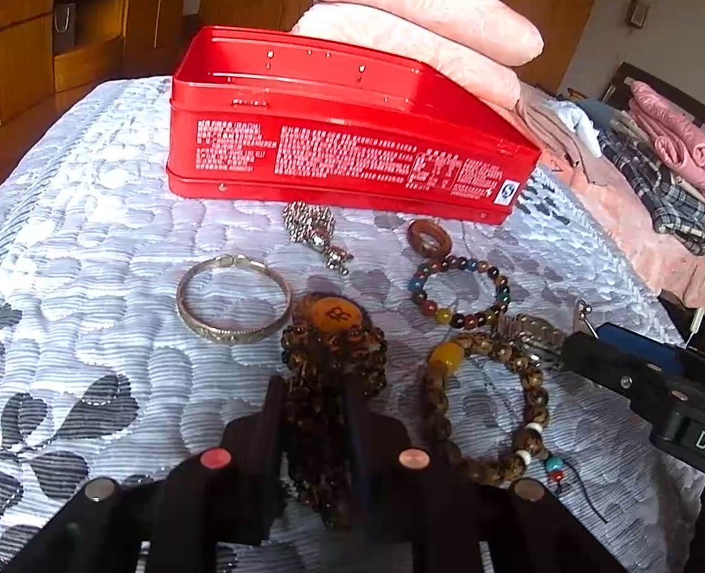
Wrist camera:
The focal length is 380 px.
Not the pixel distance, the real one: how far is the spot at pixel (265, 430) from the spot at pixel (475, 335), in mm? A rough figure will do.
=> 123
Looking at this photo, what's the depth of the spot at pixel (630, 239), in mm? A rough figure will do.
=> 890
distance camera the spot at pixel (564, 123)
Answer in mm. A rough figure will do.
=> 988
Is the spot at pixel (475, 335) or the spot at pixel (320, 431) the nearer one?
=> spot at pixel (320, 431)
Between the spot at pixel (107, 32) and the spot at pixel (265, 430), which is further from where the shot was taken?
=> spot at pixel (107, 32)
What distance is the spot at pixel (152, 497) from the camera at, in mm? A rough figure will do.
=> 63
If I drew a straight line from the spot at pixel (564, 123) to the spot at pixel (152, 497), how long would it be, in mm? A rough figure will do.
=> 1296
